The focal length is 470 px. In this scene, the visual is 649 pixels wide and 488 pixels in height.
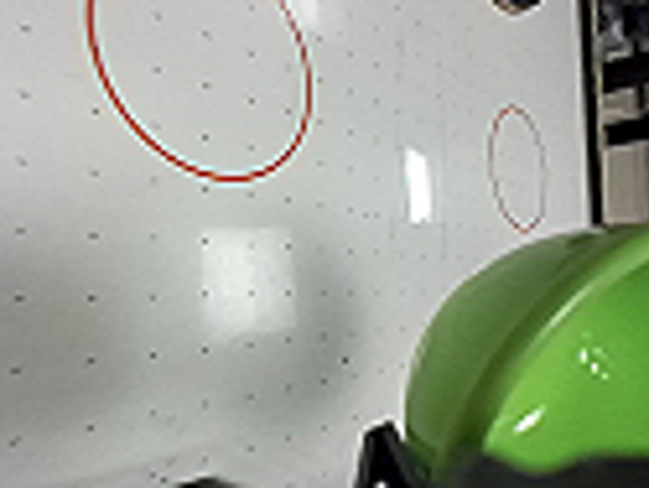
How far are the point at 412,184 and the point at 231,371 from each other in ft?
0.64

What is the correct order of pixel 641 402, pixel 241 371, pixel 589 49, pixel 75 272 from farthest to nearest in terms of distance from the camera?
pixel 589 49 → pixel 241 371 → pixel 75 272 → pixel 641 402

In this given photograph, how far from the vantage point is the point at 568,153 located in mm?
573

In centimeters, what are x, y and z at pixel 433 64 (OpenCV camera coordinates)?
(8.8, -14.5, 38.0)

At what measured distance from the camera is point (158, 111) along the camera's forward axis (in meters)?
0.22

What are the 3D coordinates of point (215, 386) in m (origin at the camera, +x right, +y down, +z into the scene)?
(-0.053, 0.070, 0.231)

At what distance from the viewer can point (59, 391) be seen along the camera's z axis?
0.606 ft

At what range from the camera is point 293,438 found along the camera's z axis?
262 mm

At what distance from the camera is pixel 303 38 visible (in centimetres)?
28.2

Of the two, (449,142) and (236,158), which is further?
(449,142)

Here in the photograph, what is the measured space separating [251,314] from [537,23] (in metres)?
0.49

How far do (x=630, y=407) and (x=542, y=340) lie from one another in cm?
10.4

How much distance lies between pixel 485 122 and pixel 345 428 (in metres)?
0.30

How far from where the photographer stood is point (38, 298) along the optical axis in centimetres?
18.2

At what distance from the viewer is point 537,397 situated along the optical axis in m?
0.17

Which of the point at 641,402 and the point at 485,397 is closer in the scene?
the point at 485,397

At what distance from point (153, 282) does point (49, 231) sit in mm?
47

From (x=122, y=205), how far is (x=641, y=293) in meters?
0.20

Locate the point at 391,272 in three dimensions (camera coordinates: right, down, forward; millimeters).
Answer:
(47, 20, 331)

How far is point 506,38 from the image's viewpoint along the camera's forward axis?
473 mm

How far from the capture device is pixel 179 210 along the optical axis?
0.728ft

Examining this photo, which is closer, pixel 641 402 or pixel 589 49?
pixel 641 402

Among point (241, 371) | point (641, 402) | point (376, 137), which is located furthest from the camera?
point (376, 137)
